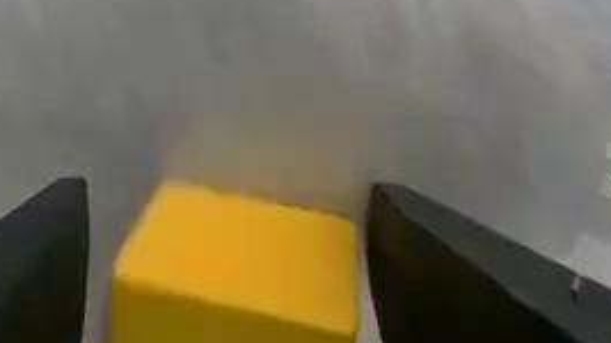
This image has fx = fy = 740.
### Let me know how far beyond the yellow block at (x=234, y=325) the surface at (x=81, y=74) sits along the viewing direction. Measure in centimeters. A rough figure will do. Write numbers in words.
Two centimetres

### Taking 5.7 centimetres as the threshold, is the surface at (x=332, y=19) beyond it from the camera? Write 1 for yes and 0 for no.
1

### How far from the surface at (x=81, y=74) is the yellow block at (x=234, y=325) (centimeters)? A rough figure will do. Write numbers in words.
Five centimetres

### At what distance from the camera does the surface at (x=202, y=234) appear (centimeters)? A rough figure will do. Write numbers in words.
Ten centimetres

### Where along the depth axis is the surface at (x=140, y=46), counting from the camera (centimeters)? A rough figure will do. Write numbers in words.
Eleven centimetres

### depth from camera for the surface at (x=289, y=318)
Measure in centimeters. A rough figure will do. Write numbers in words.
Nine centimetres

